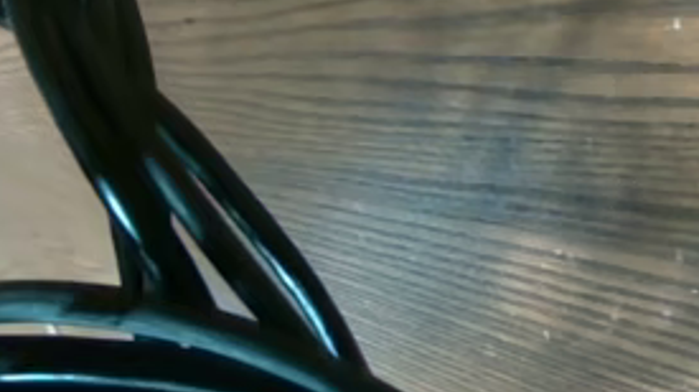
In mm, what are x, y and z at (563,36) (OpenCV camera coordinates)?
(34, -25, 129)

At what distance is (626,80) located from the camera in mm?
123

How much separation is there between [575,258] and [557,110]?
3.2cm

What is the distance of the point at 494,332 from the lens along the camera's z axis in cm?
19.1

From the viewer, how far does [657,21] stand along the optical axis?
113 millimetres

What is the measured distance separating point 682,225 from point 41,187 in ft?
1.56

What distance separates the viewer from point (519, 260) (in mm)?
168

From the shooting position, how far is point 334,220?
0.745 feet

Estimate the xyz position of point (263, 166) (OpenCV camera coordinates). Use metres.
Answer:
(-0.025, -0.009, 0.246)

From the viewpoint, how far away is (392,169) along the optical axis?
0.19 m

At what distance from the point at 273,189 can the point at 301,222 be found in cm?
1.4

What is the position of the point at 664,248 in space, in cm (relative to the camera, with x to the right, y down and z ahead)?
(5.2, 0.9, 13.4)

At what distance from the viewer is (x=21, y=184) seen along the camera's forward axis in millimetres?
585

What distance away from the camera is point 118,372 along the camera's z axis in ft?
0.33

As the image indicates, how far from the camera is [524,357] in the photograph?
0.611 feet

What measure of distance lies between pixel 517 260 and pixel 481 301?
2.2cm

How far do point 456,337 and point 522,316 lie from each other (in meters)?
0.03
